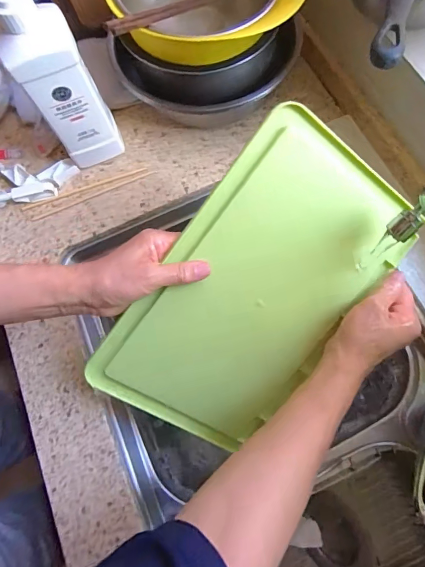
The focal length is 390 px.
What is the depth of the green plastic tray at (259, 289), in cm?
41.4
